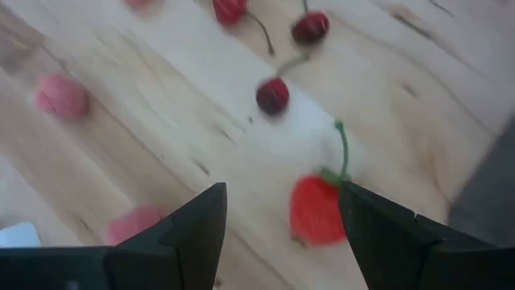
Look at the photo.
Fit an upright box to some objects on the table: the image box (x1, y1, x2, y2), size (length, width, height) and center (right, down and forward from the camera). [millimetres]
- red strawberry: [256, 77, 290, 116], [20, 20, 18], [10, -29, 166] mm
- red strawberry: [291, 11, 330, 45], [22, 16, 17], [34, -73, 168] mm

